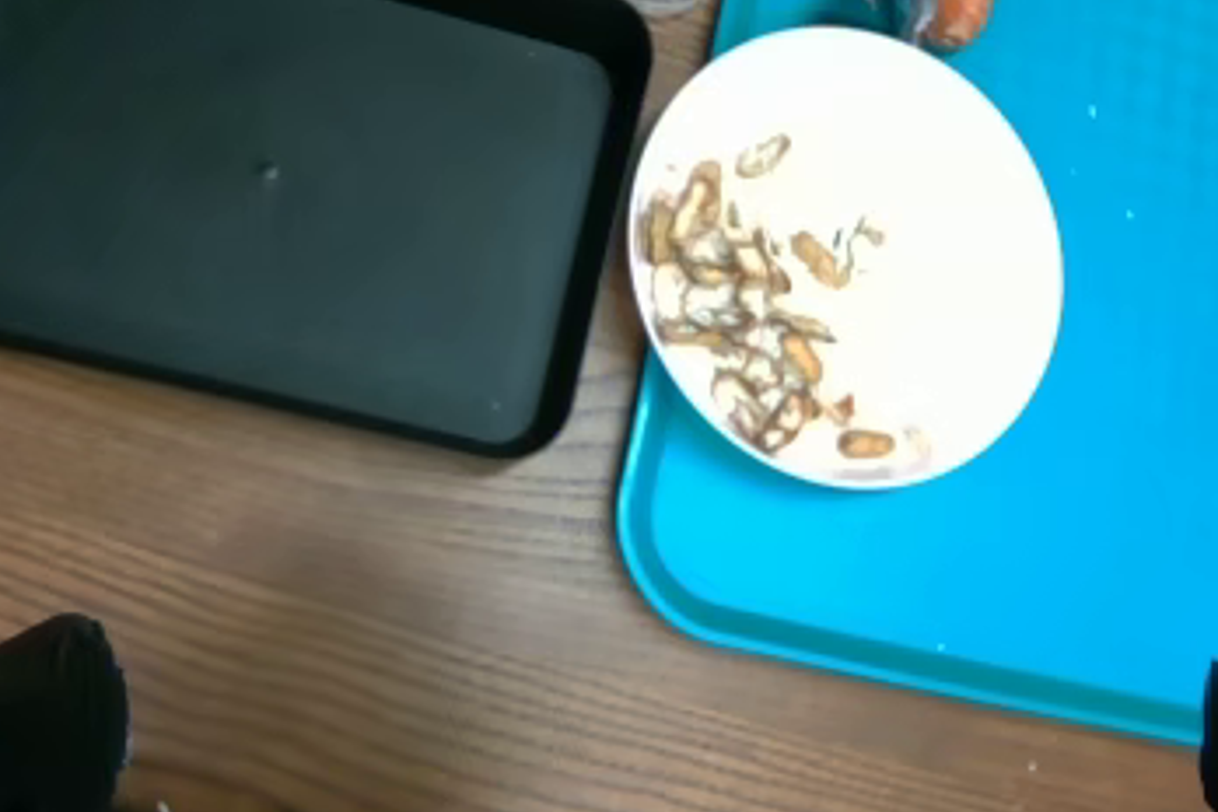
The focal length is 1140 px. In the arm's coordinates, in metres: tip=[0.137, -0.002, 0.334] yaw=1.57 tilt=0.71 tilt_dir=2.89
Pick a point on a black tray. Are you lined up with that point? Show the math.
Black tray: at (225, 138)
Where the gripper would land if it went straight down: (467, 573)
Gap right in the picture ≈ -0.101 m
Gap up in the picture ≈ 0.163 m
Picture right, in the arm's axes = (cos(yaw), sin(yaw)) = (cos(1.57), sin(1.57)) = (0.001, 1.000)
Picture up, in the arm's axes = (-sin(yaw), cos(yaw)) = (-1.000, 0.001)
Move = gap right · picture right + gap up · picture up = -0.101 · (0.001, 1.000) + 0.163 · (-1.000, 0.001) = (-0.163, -0.101) m
Target = tip + move = (0.137, -0.002) + (-0.163, -0.101) = (-0.026, -0.103) m
Length of the move = √((-0.163)² + (-0.101)²) = 0.192 m
Lined up (within 0.02 m)? 0.192 ≥ 0.02, so no
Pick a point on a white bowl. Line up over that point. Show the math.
White bowl: at (911, 159)
Where the gripper would land if it went straight down: (467, 573)
Gap right in the picture ≈ 0.174 m
Gap up in the picture ≈ 0.169 m
Picture right, in the arm's axes = (cos(yaw), sin(yaw)) = (cos(1.57), sin(1.57)) = (0.001, 1.000)
Picture up, in the arm's axes = (-sin(yaw), cos(yaw)) = (-1.000, 0.001)
Move = gap right · picture right + gap up · picture up = 0.174 · (0.001, 1.000) + 0.169 · (-1.000, 0.001) = (-0.169, 0.174) m
Target = tip + move = (0.137, -0.002) + (-0.169, 0.174) = (-0.032, 0.172) m
Length of the move = √((-0.169)² + 0.174²) = 0.243 m
Lined up before moving (within 0.02 m)? 0.243 ≥ 0.02, so no
